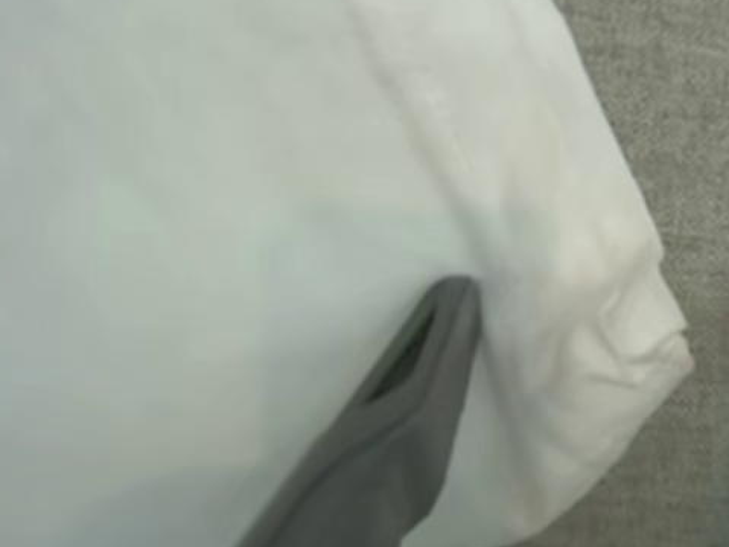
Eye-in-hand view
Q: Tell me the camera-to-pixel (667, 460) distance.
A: I'd say 0.093 m.
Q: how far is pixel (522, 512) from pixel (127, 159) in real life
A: ~0.064 m
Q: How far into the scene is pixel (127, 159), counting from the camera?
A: About 0.097 m from the camera.
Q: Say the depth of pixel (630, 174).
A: Around 0.090 m.
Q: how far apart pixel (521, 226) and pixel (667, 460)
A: Roughly 0.037 m.
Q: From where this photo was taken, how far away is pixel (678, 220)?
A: It's about 0.090 m away.
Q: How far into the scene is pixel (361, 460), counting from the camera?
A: Close to 0.080 m.
